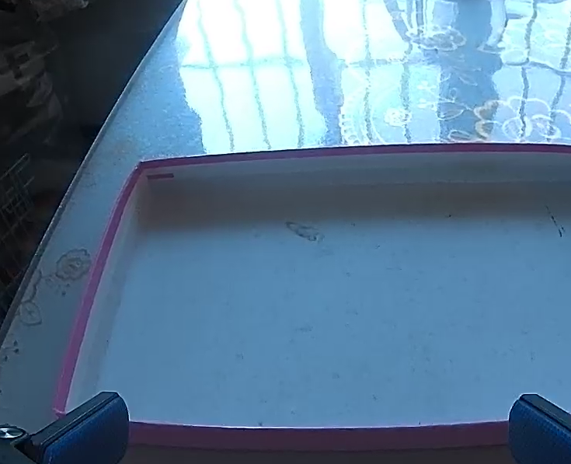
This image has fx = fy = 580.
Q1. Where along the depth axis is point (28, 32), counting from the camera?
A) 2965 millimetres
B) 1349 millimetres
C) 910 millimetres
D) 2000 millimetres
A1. B

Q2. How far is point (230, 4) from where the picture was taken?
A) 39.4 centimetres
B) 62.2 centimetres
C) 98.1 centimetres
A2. B

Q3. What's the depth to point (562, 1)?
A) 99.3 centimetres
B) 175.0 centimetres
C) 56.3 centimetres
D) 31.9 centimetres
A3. C

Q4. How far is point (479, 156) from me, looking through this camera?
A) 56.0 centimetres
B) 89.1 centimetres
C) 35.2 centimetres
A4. C

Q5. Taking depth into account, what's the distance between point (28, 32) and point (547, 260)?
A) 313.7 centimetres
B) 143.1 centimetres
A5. B

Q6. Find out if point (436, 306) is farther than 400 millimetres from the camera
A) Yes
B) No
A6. B

